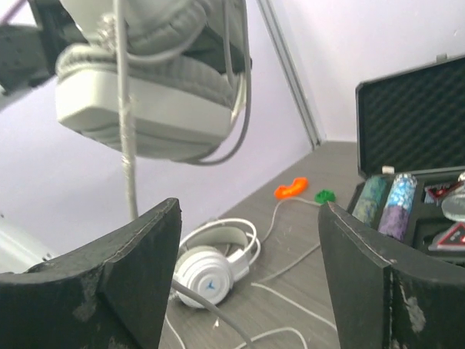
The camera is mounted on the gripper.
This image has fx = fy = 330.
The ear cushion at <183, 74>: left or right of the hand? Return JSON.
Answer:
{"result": "left"}
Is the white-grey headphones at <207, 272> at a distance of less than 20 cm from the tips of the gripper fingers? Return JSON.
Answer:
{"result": false}
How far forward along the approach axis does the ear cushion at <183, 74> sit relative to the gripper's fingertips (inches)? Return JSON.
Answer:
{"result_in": 2.8}
